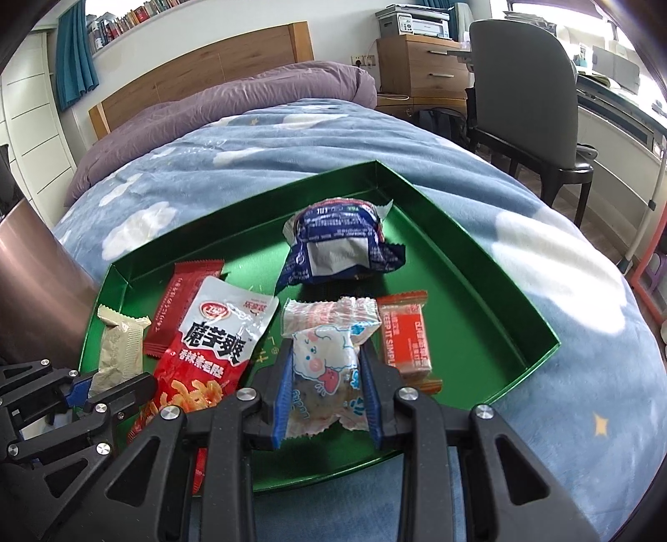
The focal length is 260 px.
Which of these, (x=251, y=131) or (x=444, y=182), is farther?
(x=251, y=131)

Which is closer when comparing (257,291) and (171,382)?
(171,382)

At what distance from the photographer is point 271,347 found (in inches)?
5.88

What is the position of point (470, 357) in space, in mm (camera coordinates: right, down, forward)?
(80, 43, 123)

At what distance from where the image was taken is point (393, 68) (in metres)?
1.151

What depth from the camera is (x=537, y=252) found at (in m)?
0.153

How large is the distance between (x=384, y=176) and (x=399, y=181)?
1.05 inches

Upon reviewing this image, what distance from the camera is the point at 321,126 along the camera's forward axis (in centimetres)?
45.7

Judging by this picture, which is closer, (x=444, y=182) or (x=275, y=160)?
(x=444, y=182)

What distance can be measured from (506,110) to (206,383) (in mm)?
963

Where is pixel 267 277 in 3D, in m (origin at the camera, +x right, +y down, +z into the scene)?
(-0.044, -0.002, 0.191)

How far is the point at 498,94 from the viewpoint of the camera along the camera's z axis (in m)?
0.516

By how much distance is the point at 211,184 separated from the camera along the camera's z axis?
0.311m

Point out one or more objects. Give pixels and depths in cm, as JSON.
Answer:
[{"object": "green tray", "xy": [480, 254], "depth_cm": 13.5}, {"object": "beige packet", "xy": [119, 348], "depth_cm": 10.5}, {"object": "cartoon-print packet", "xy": [323, 367], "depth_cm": 10.1}, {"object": "dark red sachet", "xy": [179, 311], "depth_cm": 16.8}, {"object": "orange bar", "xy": [407, 342], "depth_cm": 12.1}]

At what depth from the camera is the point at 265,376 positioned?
0.089 meters

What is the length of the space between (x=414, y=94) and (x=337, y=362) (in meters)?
1.590

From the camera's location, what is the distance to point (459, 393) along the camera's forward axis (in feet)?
0.363

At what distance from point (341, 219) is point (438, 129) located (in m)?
1.337
